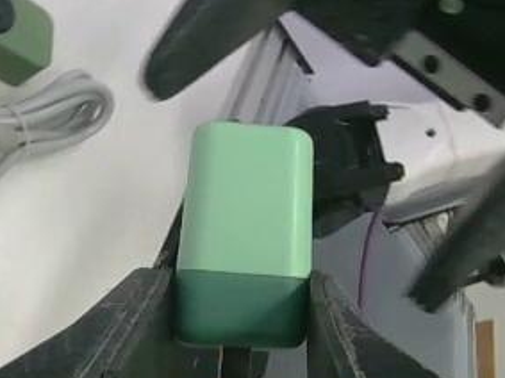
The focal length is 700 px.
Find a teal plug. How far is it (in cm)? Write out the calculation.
Location: (247, 214)
Opposite edges: (240, 346), (250, 125)
Size in pixels = sqrt((250 - 240)**2 + (346 - 125)**2) = 221 px
Physical size ~ 4.5 cm
Distance from the camera = focal length * physical size / size in pixels = 700 * 4.5 / 221 = 14.3 cm
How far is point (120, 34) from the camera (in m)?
0.544
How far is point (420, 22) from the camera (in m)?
0.205
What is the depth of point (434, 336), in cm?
90.2
